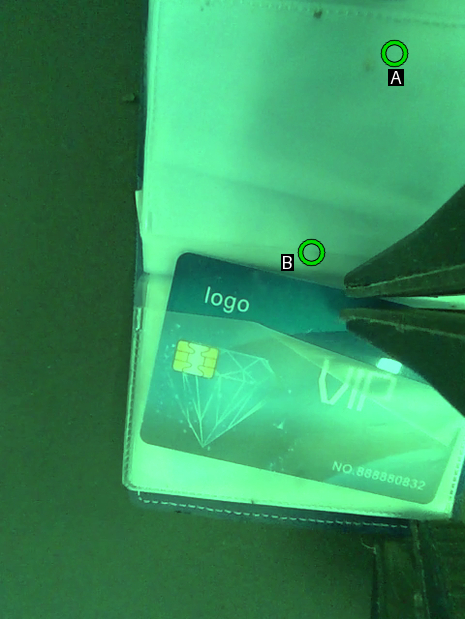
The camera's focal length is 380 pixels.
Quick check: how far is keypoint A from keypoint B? ~4.7 cm
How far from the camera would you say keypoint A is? ~8.3 cm
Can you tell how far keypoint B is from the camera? ~9.3 cm
